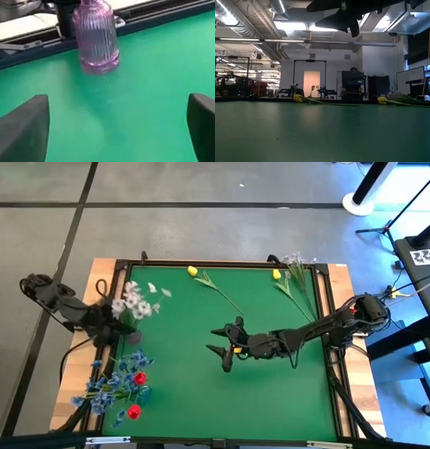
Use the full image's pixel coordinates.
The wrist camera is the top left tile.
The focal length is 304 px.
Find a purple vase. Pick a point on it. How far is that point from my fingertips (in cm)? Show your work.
Where the fingertips would meet: at (117, 110), depth ~ 10.9 cm
Purple vase: at (97, 31), depth ~ 42.5 cm
Ahead = object depth - fingertip depth = 42.5 - 10.9 = 31.6 cm
Right of the fingertips ~ 0.3 cm
Down from the fingertips ~ -5.6 cm
Distance = sqrt(ahead**2 + right**2 + down**2) = sqrt(31.6**2 + 0.3**2 + (-5.6)**2) = 32.1 cm
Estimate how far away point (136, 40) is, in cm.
52.6
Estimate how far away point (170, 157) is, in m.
0.32
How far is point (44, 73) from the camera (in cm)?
48.6
